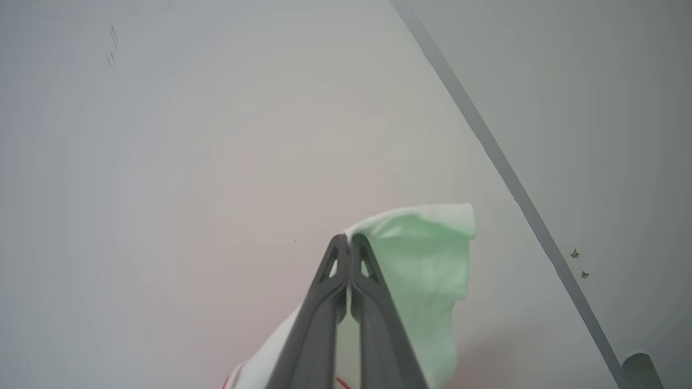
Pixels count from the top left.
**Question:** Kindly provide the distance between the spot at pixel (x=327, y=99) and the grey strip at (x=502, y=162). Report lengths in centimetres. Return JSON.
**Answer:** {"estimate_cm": 23.7}

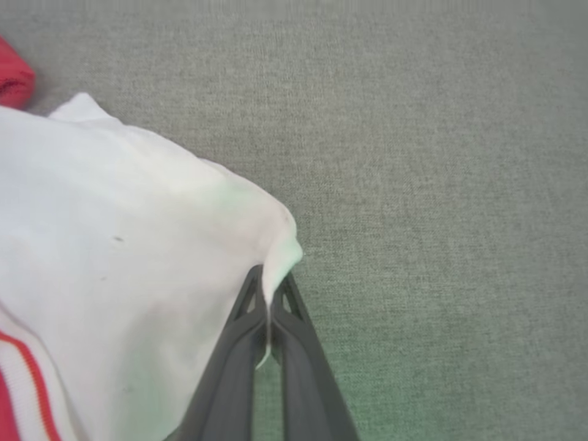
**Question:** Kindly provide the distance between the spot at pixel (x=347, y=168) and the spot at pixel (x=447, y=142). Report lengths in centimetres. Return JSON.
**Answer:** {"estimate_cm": 5.6}

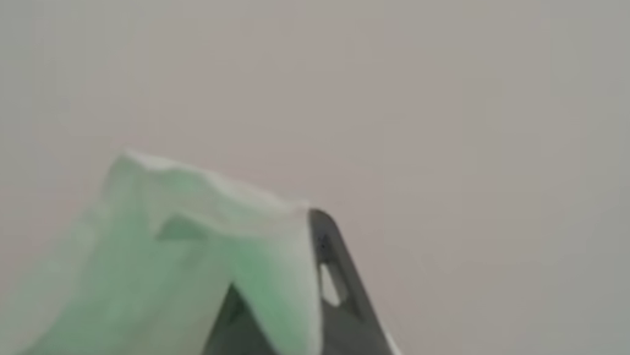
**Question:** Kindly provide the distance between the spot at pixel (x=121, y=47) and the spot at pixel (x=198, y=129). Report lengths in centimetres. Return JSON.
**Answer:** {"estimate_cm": 5.1}

